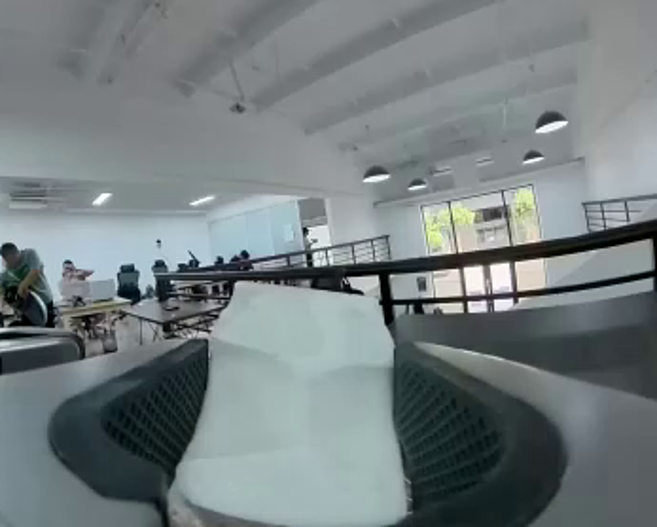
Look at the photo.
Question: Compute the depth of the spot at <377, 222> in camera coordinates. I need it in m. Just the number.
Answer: 7.99

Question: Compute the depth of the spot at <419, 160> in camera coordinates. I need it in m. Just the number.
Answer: 7.34

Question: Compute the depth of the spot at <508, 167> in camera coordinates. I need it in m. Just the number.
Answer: 6.44

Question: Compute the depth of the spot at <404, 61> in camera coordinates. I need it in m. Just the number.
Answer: 3.93

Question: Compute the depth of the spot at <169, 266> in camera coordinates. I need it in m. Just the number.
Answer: 6.45

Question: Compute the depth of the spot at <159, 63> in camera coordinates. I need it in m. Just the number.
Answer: 2.82

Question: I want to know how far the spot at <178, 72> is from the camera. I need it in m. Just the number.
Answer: 3.16

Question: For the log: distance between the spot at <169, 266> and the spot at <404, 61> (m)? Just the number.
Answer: 6.70

